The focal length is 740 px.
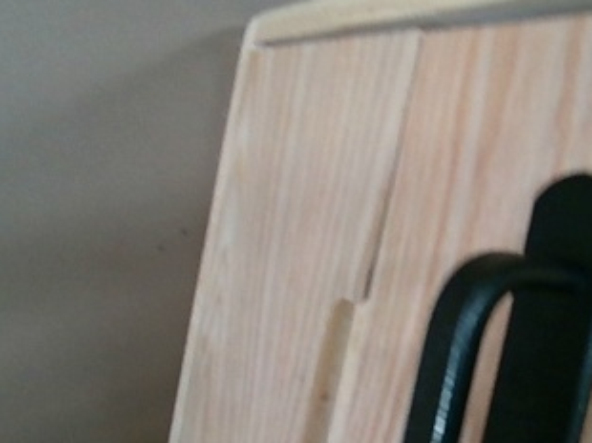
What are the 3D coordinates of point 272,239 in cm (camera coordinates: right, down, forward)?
(-1.0, 0.9, 32.8)

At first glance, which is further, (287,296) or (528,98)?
(287,296)

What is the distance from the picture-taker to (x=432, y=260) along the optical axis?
0.23 metres

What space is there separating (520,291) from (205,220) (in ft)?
0.84

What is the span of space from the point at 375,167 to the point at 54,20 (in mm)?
179

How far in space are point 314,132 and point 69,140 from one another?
0.415 feet

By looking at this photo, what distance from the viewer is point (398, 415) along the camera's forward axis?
0.23 meters

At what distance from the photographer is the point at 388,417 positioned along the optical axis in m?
0.23

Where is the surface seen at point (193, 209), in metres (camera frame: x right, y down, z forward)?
(-0.051, -0.005, 0.397)

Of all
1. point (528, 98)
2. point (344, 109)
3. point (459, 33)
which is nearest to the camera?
point (528, 98)

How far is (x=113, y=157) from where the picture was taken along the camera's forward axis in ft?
1.24

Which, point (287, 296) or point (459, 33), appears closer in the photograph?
point (459, 33)

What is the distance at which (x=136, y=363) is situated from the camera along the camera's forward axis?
395 millimetres

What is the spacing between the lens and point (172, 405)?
406mm

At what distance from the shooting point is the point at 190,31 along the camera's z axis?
15.19 inches

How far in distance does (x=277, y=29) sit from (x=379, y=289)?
0.497 ft

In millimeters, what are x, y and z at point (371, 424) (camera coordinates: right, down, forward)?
(25, 68, 241)

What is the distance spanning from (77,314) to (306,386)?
0.485ft

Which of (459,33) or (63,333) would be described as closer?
(459,33)

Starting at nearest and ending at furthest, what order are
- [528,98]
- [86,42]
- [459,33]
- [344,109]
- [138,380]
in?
[528,98] < [459,33] < [344,109] < [86,42] < [138,380]

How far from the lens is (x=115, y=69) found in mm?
374

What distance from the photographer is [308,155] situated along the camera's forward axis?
0.31m

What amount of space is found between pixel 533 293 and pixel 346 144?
0.12 m
